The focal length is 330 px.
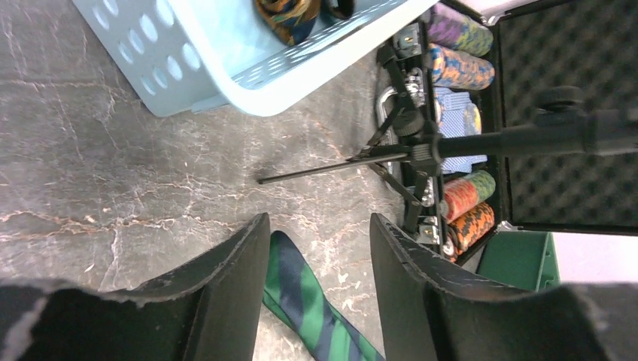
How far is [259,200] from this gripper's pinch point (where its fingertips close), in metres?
0.07

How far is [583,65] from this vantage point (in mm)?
388

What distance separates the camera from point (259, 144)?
0.697 feet

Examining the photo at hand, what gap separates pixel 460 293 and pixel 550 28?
475mm

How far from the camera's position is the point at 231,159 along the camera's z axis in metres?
0.20

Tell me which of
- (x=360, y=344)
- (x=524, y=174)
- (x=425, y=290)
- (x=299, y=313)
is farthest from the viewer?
(x=524, y=174)

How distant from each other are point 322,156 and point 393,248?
6.22 inches

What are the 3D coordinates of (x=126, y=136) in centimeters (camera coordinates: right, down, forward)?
(-9.6, -2.2, 15.6)

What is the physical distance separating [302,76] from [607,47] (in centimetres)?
43.1

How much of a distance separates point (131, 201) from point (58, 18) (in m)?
0.09

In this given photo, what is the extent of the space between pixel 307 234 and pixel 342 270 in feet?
0.17

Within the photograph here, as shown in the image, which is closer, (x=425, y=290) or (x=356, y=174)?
(x=425, y=290)

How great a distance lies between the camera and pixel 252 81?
13.9 cm

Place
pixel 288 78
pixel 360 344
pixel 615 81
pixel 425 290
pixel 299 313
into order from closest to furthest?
pixel 425 290 → pixel 288 78 → pixel 299 313 → pixel 360 344 → pixel 615 81

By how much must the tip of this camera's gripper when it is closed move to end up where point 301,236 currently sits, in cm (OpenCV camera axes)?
(-1.5, 2.1, 8.7)

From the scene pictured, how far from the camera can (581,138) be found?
0.553 ft

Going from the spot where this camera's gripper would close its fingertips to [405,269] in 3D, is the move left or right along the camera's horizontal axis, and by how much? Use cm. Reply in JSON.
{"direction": "right", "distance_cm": 2.4}

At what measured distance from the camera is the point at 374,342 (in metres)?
0.30

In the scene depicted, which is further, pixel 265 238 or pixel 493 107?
pixel 493 107

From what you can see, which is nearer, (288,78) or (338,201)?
(288,78)

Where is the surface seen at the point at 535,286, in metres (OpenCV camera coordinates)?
(0.277, 0.138, 0.422)

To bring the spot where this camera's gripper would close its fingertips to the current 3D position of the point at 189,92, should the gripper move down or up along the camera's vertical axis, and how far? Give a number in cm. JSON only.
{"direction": "up", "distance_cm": 5.3}

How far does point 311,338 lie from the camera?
21.0 cm

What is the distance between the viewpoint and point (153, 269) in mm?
164

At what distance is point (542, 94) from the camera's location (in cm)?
18.3

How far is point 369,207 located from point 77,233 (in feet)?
0.71

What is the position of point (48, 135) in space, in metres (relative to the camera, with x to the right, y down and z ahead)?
(-0.116, -0.019, 0.135)
